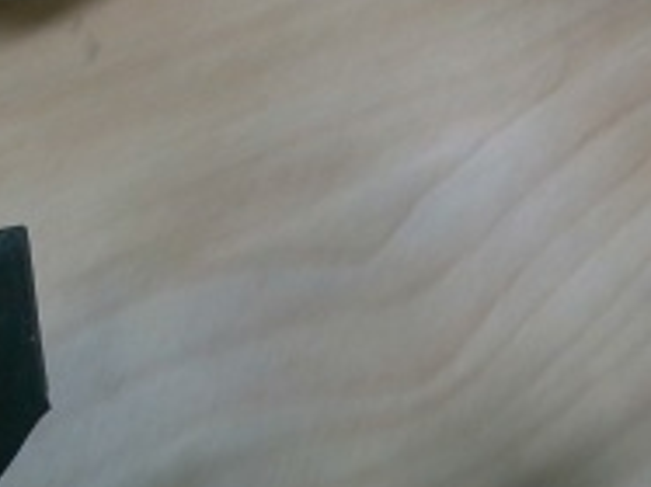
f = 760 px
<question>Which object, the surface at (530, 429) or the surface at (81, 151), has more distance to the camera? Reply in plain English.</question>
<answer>When the surface at (530, 429) and the surface at (81, 151) are compared by camera distance, the farther is the surface at (81, 151).</answer>
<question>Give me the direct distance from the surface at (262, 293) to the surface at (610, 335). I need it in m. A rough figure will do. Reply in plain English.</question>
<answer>The surface at (610, 335) lies at a distance from the surface at (262, 293) of about 0.06 meters.</answer>
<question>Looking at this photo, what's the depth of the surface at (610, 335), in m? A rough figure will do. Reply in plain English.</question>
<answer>The surface at (610, 335) lies at roughly 0.13 meters from the camera.</answer>
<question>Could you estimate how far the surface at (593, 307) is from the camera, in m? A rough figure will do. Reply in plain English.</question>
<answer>Measured from the camera, the surface at (593, 307) is 0.13 meters away.</answer>
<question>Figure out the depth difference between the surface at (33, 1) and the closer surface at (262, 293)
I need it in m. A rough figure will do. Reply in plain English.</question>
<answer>Along the optical axis, the surface at (33, 1) is offset behind the surface at (262, 293) by 0.03 meters.</answer>
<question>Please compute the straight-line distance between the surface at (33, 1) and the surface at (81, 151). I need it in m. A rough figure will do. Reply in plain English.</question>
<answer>The Euclidean distance from the surface at (33, 1) to the surface at (81, 151) measures 0.04 meters.</answer>
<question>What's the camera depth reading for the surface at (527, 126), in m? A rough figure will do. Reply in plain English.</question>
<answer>Along the camera's viewing axis, the surface at (527, 126) is 0.15 meters out.</answer>
